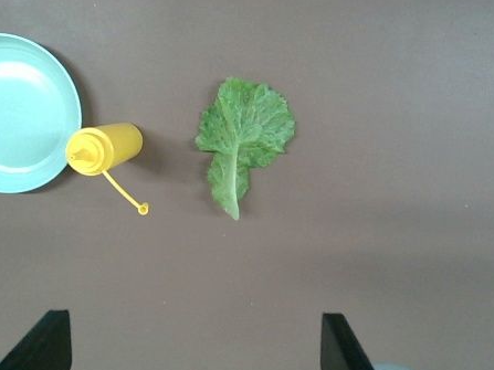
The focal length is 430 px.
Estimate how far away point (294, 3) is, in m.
0.524
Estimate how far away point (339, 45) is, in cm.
53.1
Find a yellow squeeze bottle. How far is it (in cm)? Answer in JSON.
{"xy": [96, 149], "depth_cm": 40.6}
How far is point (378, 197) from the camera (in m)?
0.559
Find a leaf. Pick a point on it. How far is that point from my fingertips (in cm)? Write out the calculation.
Where the fingertips would meet: pixel (200, 323), depth ≈ 16.4 cm
Leaf: pixel (249, 124), depth ≈ 53.0 cm
Ahead = object depth − fingertip depth = 53.0 − 16.4 = 36.6 cm
Right of the fingertips ≈ 3.7 cm
Down from the fingertips ≈ -11.3 cm
Total distance = √(ahead² + right² + down²) = √(36.6² + 3.7² + (-11.3)²) = 38.5 cm
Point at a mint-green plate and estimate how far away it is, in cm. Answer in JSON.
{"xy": [0, 102], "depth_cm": 54.5}
